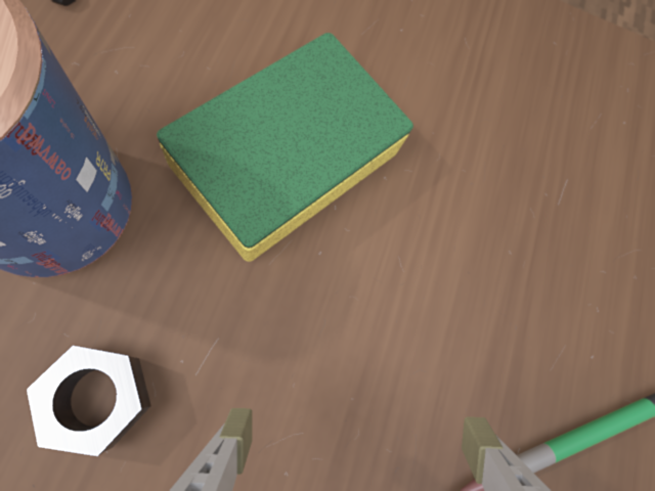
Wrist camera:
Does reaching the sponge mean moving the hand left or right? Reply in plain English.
Compared with the jaws, the sponge is off to the left.

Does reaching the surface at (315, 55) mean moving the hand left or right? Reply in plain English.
Compared with the jaws, the surface at (315, 55) is off to the left.

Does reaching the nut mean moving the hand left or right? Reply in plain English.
Compared with the jaws, the nut is off to the left.

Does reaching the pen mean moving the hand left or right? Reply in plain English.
Compared with the jaws, the pen is off to the right.

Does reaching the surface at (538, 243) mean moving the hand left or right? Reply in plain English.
Compared with the jaws, the surface at (538, 243) is off to the right.

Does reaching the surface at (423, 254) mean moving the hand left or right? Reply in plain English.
Compared with the jaws, the surface at (423, 254) is off to the right.

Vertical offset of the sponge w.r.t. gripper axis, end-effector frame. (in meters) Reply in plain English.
The gripper's vertical error to the sponge, expressed in its own frame, is 0.092 meters up.

